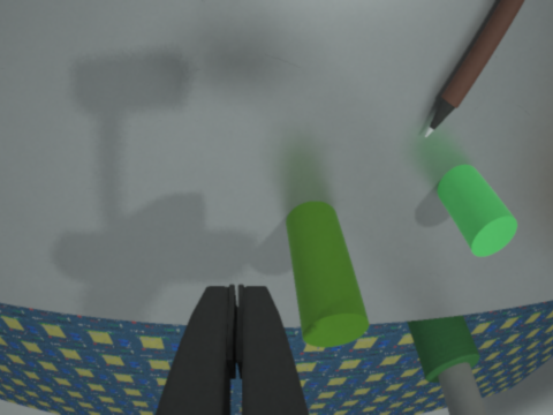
### Checking: how far is the marker located at (x=476, y=60) from the cylinder located at (x=324, y=277)? In inches, please.
The distance is about 5.7 inches.

### Quick check: how far is pixel (x=183, y=317) from pixel (x=529, y=271)? In inches, please.
Straight line: 14.7 inches.

### Which is farther away in this picture, the cylinder located at (x=324, y=277) or pixel (x=183, y=317)?
Pixel (x=183, y=317), I'd say.

### Camera distance of pixel (x=5, y=196)? In inches, please.
Around 7.7 inches.

### depth check: pixel (x=529, y=271) vs pixel (x=287, y=250), which is farther
Pixel (x=529, y=271), by depth.

### How far away does the marker located at (x=476, y=60) sit from the point where this was shot? In inches, please.
I'd estimate 6.1 inches.

